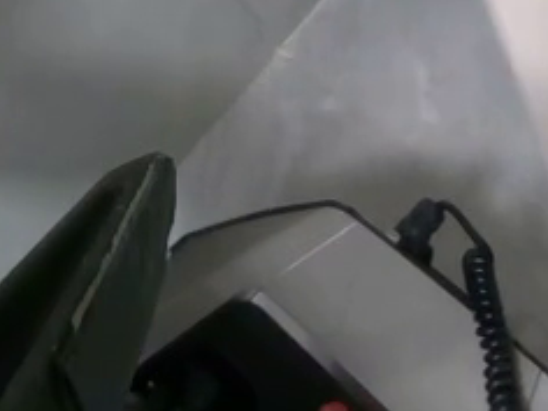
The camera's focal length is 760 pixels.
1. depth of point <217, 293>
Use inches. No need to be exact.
approx. 27 inches
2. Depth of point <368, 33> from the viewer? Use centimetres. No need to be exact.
approx. 89 centimetres
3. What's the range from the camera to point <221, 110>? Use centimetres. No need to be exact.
approx. 98 centimetres
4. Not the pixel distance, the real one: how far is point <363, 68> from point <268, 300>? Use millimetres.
approx. 349 millimetres
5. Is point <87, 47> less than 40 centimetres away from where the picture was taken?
no
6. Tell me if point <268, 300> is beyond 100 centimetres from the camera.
no
